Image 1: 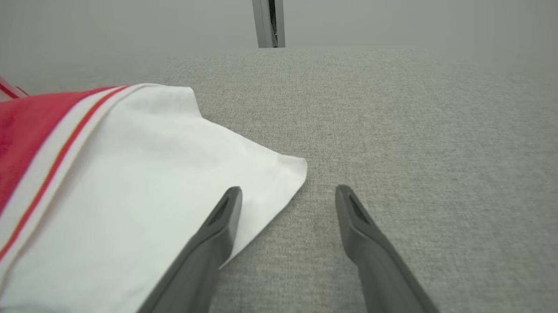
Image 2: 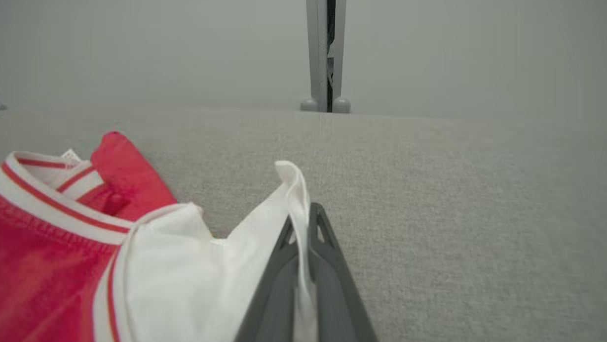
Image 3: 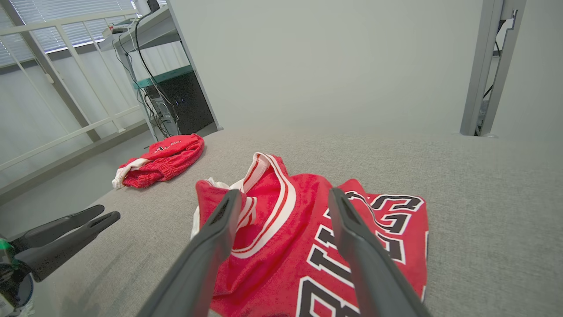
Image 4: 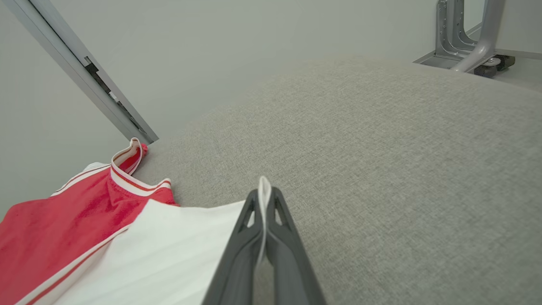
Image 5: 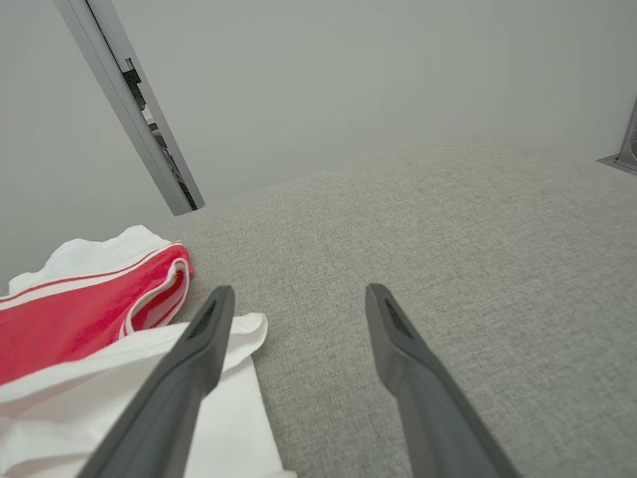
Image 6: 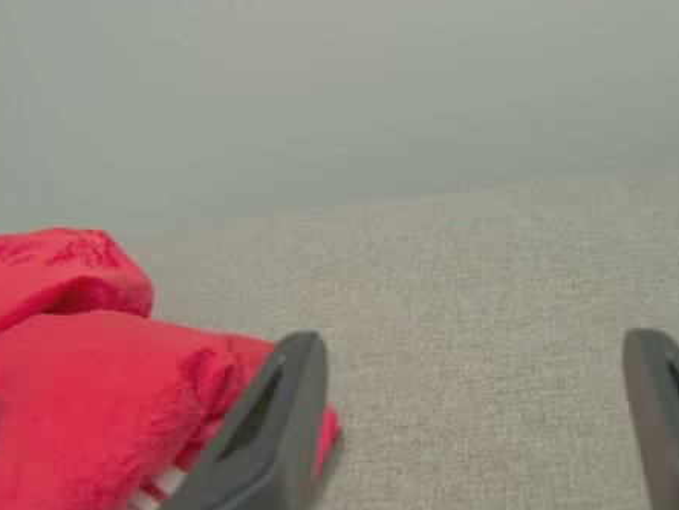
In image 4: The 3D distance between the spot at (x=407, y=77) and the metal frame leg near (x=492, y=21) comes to 72.5 cm.
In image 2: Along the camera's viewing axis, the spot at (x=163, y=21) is 49.5 cm out.
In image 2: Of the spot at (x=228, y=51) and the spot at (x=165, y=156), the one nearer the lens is the spot at (x=165, y=156).
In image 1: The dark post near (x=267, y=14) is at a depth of 54.6 cm.
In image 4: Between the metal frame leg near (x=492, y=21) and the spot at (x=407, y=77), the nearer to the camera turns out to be the spot at (x=407, y=77).
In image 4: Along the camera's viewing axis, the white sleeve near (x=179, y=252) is 15.6 cm out.
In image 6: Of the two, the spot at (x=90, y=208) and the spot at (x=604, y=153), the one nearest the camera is the spot at (x=604, y=153).
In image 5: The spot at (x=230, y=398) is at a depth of 14.0 cm.
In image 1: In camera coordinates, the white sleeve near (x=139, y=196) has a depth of 11.0 cm.
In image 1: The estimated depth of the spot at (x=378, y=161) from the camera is 13.2 cm.
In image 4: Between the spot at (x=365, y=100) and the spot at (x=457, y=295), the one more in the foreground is the spot at (x=457, y=295).
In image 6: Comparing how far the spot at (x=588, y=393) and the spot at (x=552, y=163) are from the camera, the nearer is the spot at (x=588, y=393).
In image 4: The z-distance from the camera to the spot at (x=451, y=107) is 20.0 cm.
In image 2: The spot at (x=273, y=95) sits 56.7 cm from the camera.
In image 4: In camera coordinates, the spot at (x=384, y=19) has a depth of 75.6 cm.
